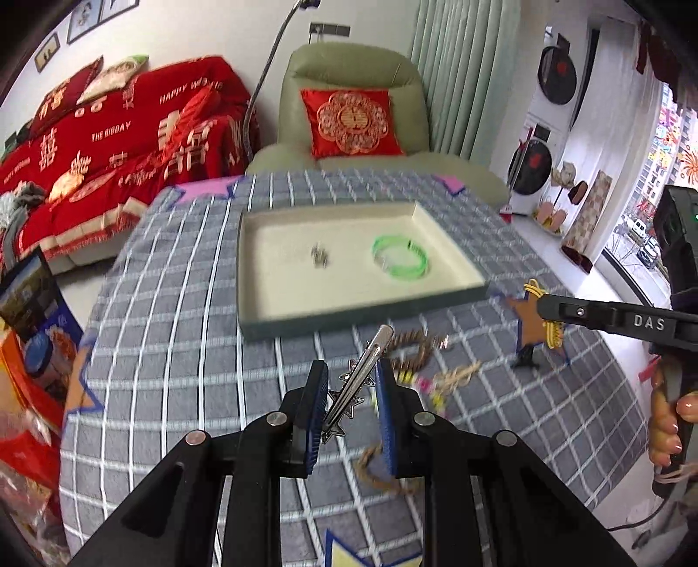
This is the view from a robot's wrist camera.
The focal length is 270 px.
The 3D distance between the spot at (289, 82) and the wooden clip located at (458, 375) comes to 137.7 centimetres.
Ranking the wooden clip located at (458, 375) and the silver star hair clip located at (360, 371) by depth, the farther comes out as the wooden clip.
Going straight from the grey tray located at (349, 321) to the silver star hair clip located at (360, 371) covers 14.1 centimetres.
